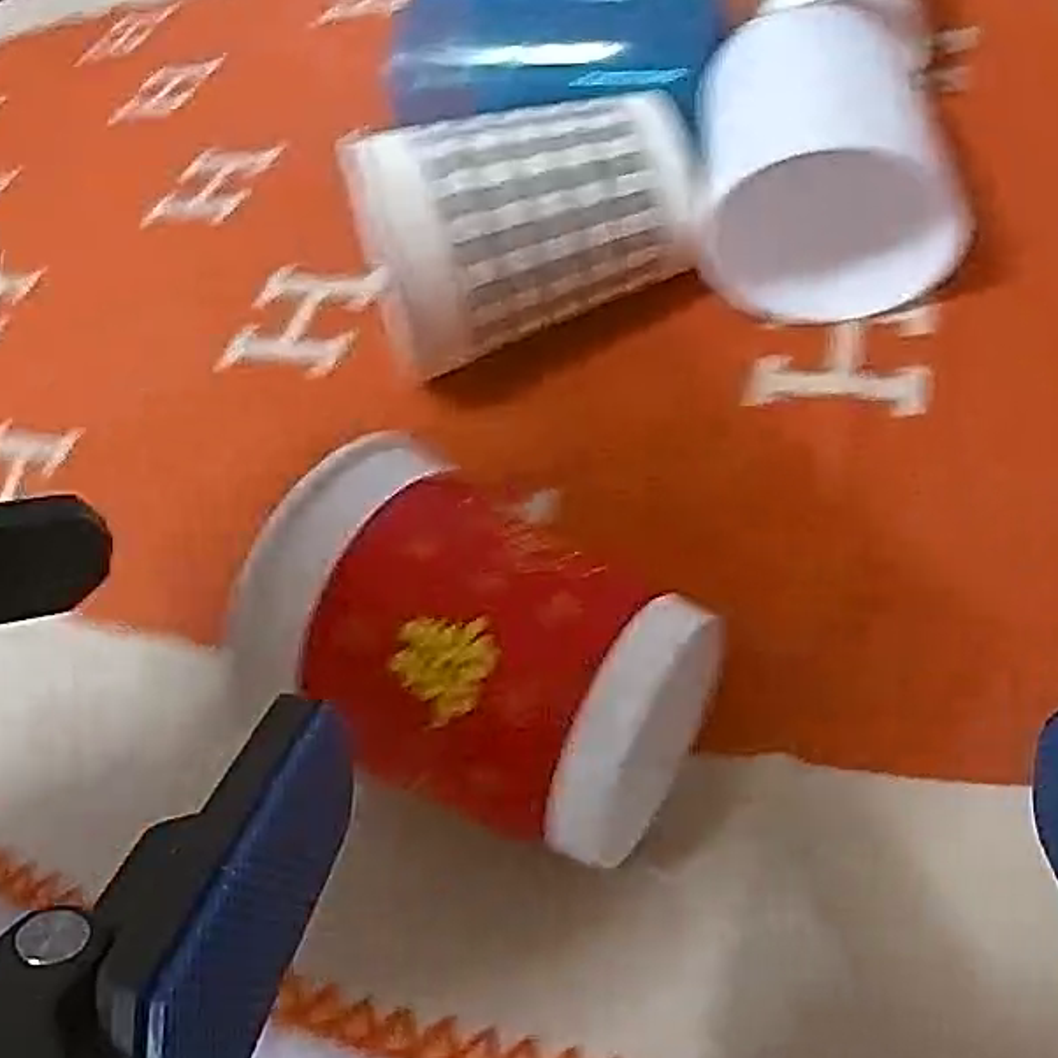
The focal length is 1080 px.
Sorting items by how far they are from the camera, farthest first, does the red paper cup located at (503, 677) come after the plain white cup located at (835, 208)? Yes.
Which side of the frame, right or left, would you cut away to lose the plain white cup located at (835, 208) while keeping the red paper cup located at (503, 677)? Right.
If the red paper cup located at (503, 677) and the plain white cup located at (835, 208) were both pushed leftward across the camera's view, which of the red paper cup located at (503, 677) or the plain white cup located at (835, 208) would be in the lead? The red paper cup.
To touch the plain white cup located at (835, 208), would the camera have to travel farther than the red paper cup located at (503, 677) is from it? Yes.
